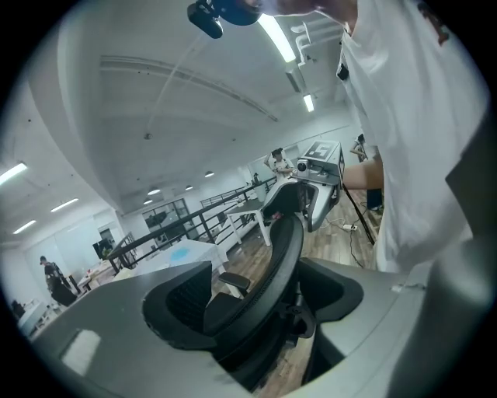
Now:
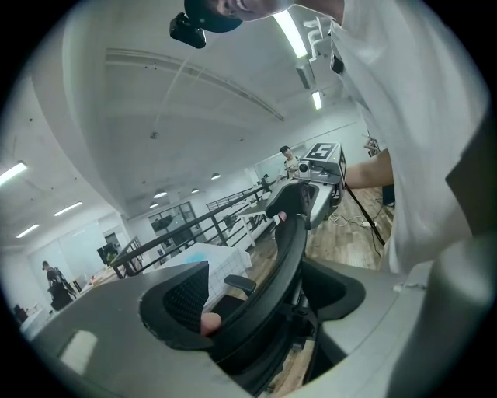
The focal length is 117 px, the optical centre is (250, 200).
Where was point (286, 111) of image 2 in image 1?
[280, 112]
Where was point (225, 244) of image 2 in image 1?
[212, 241]
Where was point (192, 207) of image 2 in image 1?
[186, 203]
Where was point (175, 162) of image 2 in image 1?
[169, 160]
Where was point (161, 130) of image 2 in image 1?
[155, 131]
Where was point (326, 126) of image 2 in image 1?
[318, 128]
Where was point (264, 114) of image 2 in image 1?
[257, 115]
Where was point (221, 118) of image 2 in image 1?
[214, 118]
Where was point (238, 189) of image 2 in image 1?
[230, 187]
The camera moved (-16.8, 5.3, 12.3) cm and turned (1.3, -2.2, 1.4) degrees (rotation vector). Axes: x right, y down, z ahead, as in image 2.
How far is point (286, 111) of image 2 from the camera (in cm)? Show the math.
In image 1: (280, 112)
Lens distortion: too large to triangulate
Depth by eye ≈ 360.0 cm
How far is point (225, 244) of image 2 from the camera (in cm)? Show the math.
In image 1: (212, 241)
Lens distortion: small
Without the rotation = (212, 241) rotated by (-1.3, 2.2, -1.4) degrees = (218, 244)
Disparity in x = 218 − 225 = -7 px, too small to triangulate
Depth by eye ≈ 186.5 cm
